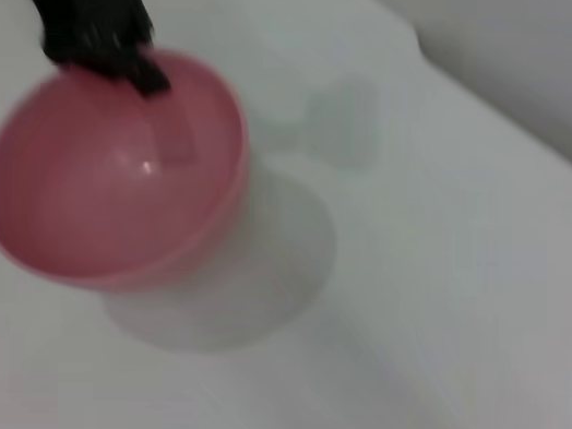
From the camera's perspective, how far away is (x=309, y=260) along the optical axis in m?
0.431

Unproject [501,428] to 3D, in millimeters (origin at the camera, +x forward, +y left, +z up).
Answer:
(359, -116, -115)

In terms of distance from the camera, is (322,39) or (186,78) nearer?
(186,78)

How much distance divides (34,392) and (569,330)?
1.041ft

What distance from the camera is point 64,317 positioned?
0.423 metres

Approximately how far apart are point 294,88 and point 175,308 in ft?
0.699

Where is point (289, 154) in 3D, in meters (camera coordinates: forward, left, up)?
(0.492, -0.003, 0.045)

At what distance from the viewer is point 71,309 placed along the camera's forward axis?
426 mm

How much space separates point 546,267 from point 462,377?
9.3cm

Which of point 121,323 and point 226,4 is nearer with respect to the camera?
point 121,323

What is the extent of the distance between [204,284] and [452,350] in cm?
15.8

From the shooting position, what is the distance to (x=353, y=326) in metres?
0.400

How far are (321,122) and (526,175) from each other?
0.502 feet

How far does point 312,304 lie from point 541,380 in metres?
0.137

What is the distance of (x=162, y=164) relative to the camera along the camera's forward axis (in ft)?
1.412

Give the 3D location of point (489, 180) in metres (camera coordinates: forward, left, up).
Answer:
(0.463, -0.141, 0.023)

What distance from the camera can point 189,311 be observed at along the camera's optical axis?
0.416 metres

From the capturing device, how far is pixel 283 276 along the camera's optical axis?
0.425m

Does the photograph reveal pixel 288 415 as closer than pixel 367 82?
Yes

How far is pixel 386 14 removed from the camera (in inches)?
22.94

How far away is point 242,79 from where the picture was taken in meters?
0.547
